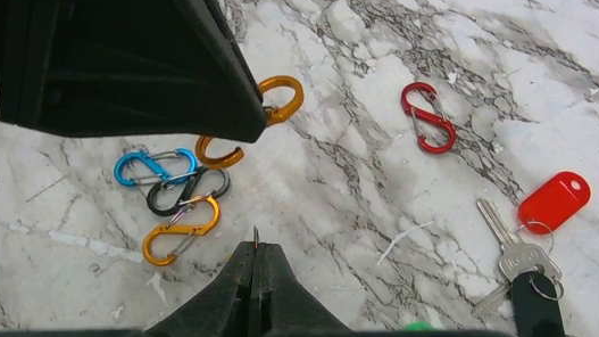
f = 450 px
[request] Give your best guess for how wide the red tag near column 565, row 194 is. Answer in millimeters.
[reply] roughly 22mm
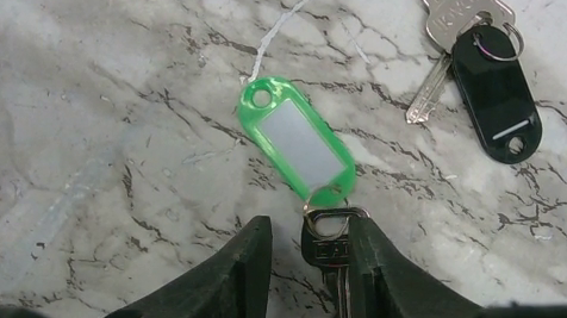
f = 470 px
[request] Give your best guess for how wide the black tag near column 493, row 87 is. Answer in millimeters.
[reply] roughly 22mm
